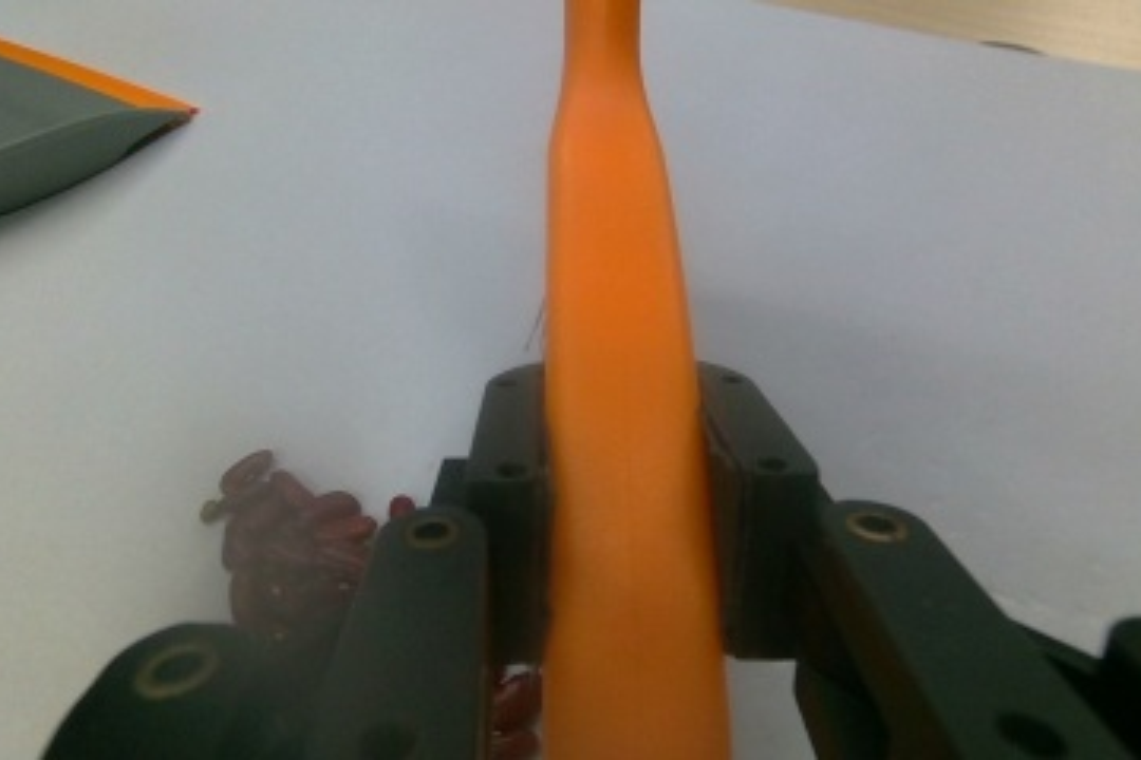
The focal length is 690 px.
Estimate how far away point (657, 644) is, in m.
0.074
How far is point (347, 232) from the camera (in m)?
0.239
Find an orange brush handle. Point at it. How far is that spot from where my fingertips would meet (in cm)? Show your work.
Where the fingertips would meet: pixel (608, 418), depth ≈ 11.2 cm
Orange brush handle: pixel (635, 695), depth ≈ 7.2 cm
Ahead = object depth − fingertip depth = 7.2 − 11.2 = -4.0 cm
Right of the fingertips ≈ 0.0 cm
Down from the fingertips ≈ 2.6 cm
Total distance = √(ahead² + right² + down²) = √((-4.0)² + 0.0² + 2.6²) = 4.8 cm
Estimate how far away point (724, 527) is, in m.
0.080
